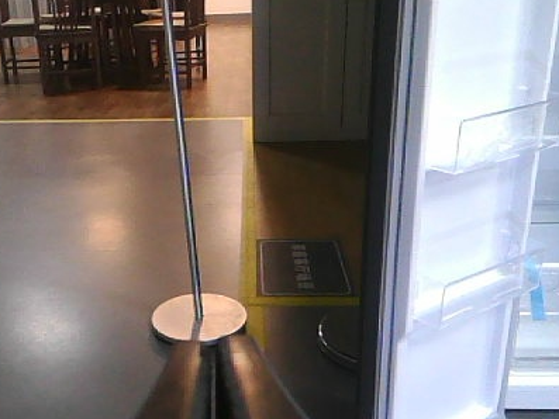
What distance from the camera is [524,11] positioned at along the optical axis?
1.16 meters

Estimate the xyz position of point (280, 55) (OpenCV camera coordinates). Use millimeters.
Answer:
(6, -816, 3707)

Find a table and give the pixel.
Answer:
(107, 16)

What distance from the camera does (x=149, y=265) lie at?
230.0 centimetres

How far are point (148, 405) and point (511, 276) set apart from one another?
1317 millimetres

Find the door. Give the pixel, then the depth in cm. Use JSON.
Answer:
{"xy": [472, 184], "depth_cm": 120.0}

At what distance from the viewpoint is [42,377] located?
5.576 ft

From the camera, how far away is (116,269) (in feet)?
7.47

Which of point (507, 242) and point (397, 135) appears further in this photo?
point (507, 242)

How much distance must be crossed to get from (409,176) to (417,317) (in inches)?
9.81

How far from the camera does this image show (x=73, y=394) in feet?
5.37

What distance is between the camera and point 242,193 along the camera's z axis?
2980 millimetres

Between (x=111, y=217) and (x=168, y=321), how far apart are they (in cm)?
93.0

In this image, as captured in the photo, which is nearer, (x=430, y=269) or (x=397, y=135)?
(x=397, y=135)

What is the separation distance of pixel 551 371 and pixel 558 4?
2.689 feet

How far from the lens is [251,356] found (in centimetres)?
10.8

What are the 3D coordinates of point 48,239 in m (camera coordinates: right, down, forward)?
(-0.853, 0.113, 2.512)

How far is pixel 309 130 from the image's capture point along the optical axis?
3.87 m

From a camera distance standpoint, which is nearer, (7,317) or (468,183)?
(468,183)
